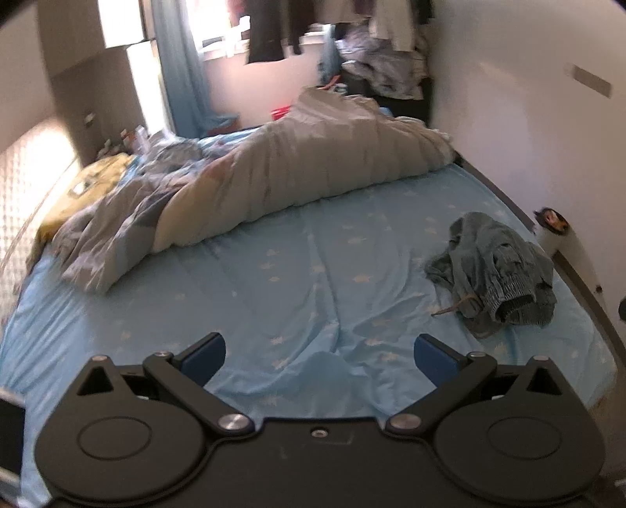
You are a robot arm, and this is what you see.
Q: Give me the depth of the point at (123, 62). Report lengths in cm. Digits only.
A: 112
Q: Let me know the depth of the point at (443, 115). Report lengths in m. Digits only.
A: 2.03
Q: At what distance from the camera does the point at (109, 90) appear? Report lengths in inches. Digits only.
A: 48
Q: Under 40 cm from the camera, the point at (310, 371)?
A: no
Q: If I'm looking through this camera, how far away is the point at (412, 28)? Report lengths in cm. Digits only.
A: 133
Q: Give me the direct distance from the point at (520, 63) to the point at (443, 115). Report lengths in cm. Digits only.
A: 97
